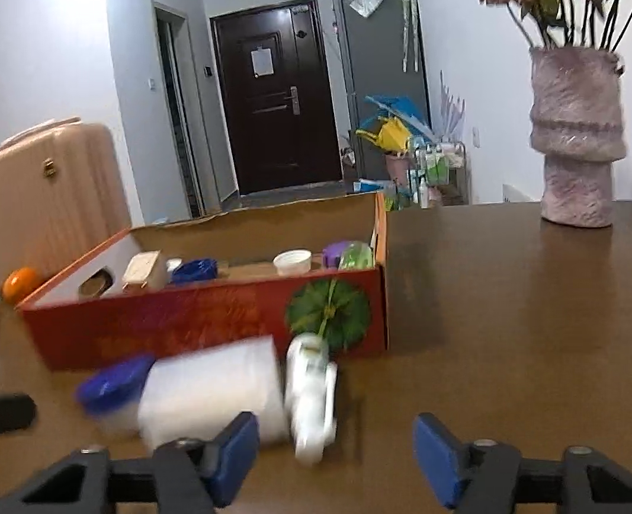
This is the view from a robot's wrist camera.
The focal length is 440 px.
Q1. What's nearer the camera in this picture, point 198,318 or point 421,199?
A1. Point 198,318.

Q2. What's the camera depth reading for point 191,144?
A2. About 391 cm.

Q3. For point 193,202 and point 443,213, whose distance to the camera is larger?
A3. Point 193,202.

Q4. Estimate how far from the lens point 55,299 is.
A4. About 39 cm.

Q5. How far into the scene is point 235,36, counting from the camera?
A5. About 443 cm.

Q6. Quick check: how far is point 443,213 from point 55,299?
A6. About 53 cm.

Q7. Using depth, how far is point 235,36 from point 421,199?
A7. About 347 cm.

